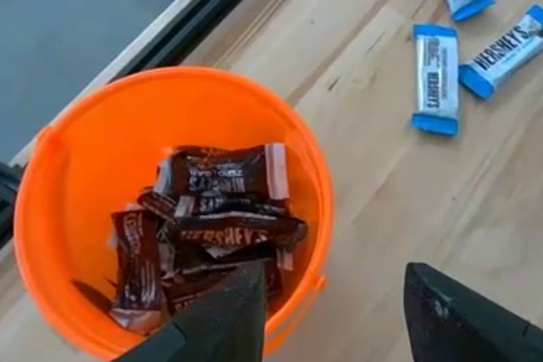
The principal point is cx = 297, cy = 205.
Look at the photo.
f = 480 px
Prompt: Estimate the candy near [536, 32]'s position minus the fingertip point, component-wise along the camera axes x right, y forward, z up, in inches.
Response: (6.9, 10.1, 6.0)

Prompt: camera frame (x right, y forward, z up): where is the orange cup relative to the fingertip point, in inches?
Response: (-2.9, 5.9, 2.9)

